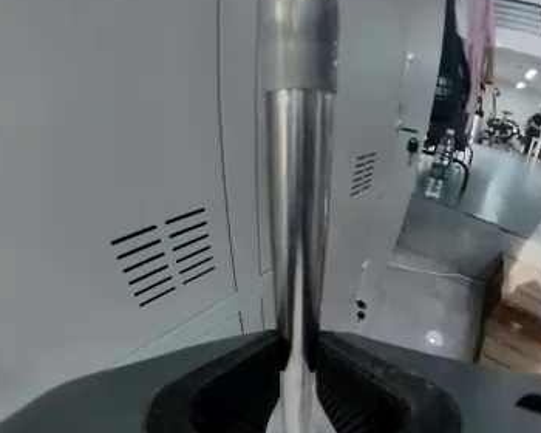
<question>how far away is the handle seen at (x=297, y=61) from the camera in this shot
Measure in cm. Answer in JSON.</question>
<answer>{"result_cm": 6.5}</answer>
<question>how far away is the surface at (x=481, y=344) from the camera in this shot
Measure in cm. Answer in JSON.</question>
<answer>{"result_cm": 55.5}</answer>
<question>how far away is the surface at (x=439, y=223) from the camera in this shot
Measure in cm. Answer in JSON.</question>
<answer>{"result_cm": 94.0}</answer>
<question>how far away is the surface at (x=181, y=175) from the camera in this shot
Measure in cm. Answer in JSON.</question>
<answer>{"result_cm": 14.4}</answer>
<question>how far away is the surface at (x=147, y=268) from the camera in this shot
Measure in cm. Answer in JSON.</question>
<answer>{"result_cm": 14.9}</answer>
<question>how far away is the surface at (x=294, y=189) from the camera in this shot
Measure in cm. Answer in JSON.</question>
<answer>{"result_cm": 7.6}</answer>
